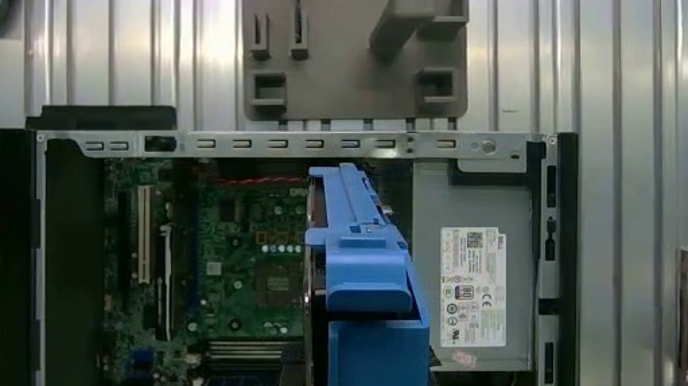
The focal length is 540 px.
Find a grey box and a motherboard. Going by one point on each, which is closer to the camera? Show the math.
Grey box: at (470, 279), depth ~ 34.5 cm
Motherboard: at (243, 264), depth ~ 48.4 cm
Depths: 34.5 < 48.4
Closer: grey box
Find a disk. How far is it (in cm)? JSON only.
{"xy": [362, 297], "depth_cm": 10.8}
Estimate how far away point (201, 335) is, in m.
0.482
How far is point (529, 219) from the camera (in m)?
0.345
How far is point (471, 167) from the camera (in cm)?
33.3
